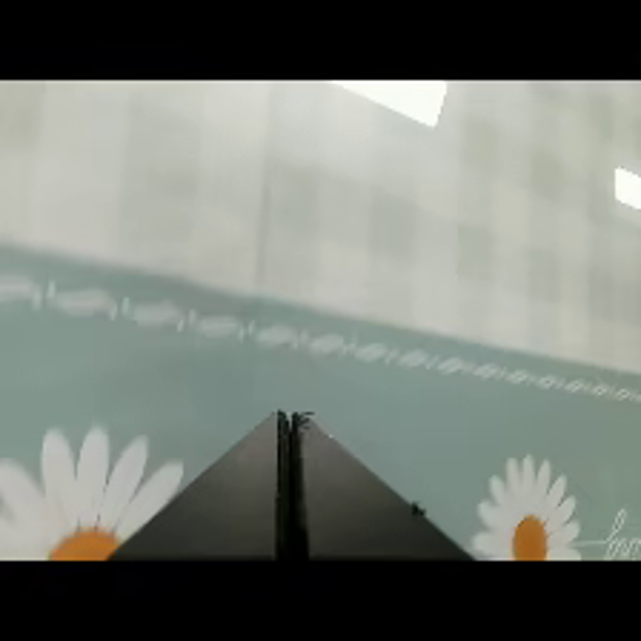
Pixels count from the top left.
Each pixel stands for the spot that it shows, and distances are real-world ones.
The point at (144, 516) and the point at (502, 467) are 25 cm apart.
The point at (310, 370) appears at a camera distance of 38 cm.
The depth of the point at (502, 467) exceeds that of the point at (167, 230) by 13 cm.
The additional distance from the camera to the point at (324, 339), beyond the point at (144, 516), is 7 cm.
